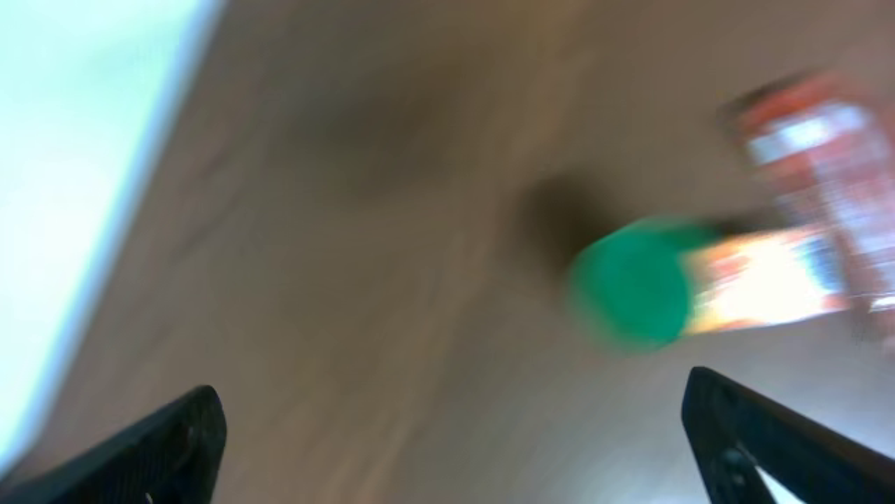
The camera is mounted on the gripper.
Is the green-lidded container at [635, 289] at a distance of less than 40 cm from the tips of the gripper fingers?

Yes.

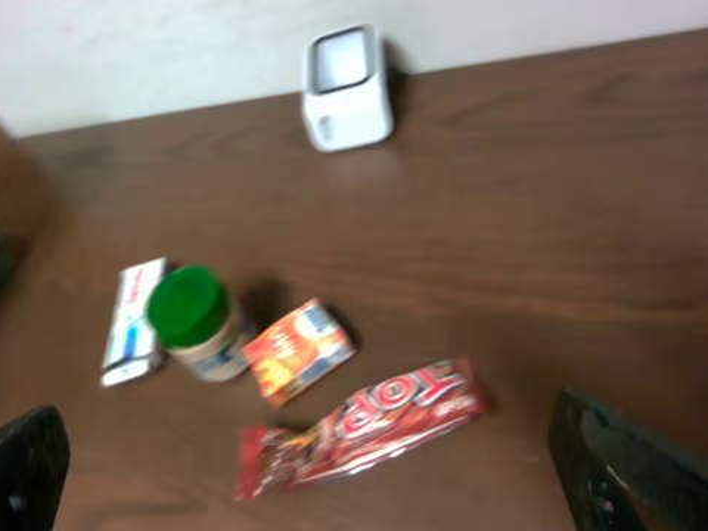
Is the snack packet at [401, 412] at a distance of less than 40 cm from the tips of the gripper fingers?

Yes.

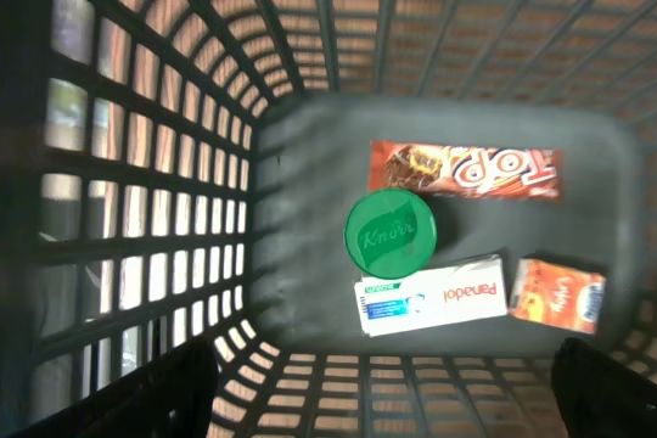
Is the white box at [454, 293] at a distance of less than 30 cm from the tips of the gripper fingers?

Yes.

